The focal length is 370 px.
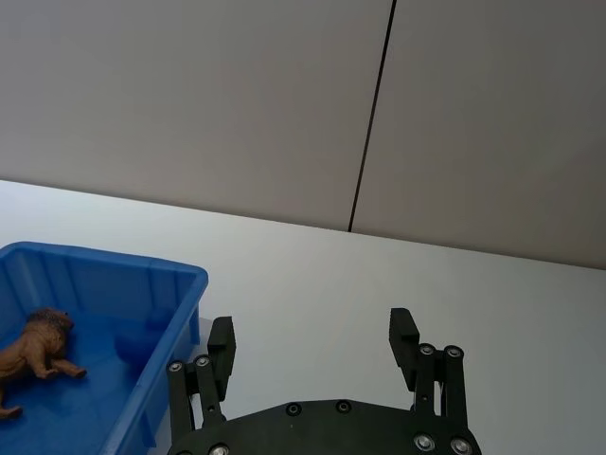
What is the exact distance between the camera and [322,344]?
1.174 ft

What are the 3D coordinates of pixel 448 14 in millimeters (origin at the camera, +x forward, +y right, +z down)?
(385, 153, -222)

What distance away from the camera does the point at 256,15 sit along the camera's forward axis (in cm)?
41.3

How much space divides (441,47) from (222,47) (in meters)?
0.247

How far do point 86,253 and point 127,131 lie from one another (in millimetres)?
243

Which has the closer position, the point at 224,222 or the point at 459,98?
the point at 459,98

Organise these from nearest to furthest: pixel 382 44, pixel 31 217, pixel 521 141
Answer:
1. pixel 382 44
2. pixel 521 141
3. pixel 31 217

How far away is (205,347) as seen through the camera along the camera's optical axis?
0.339m

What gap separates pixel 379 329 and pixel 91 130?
45.7cm

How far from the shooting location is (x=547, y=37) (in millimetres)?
381

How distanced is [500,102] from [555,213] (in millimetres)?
169

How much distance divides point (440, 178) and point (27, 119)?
56.6 cm

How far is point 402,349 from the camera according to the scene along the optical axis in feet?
0.512

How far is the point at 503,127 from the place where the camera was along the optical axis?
0.432 m

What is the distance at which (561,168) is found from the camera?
0.446m

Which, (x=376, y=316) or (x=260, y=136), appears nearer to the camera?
(x=376, y=316)

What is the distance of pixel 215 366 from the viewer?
151 millimetres

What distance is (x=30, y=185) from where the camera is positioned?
1.808ft

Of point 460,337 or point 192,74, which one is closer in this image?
point 460,337

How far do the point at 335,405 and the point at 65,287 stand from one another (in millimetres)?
315

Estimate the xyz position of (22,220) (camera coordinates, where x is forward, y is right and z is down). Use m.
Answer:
(0.471, -0.356, -0.010)

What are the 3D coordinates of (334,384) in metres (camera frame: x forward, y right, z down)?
(0.323, 0.029, 0.136)

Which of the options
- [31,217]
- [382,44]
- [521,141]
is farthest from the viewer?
[31,217]
